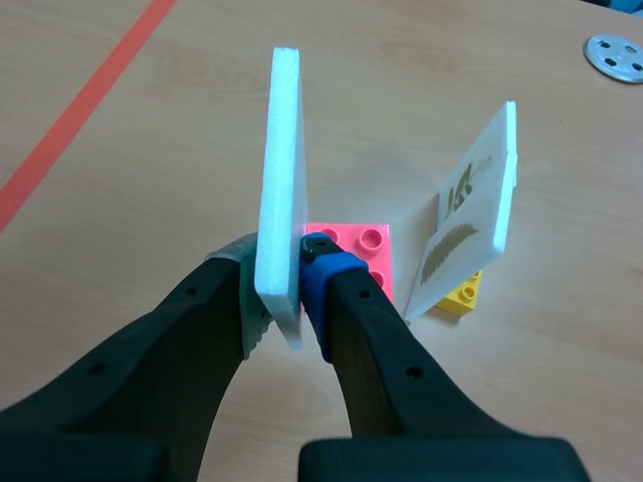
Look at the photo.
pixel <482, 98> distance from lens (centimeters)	38.3
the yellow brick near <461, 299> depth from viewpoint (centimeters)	26.1
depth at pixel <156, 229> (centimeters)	27.9
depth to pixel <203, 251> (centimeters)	27.6
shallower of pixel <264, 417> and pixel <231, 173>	pixel <264, 417>
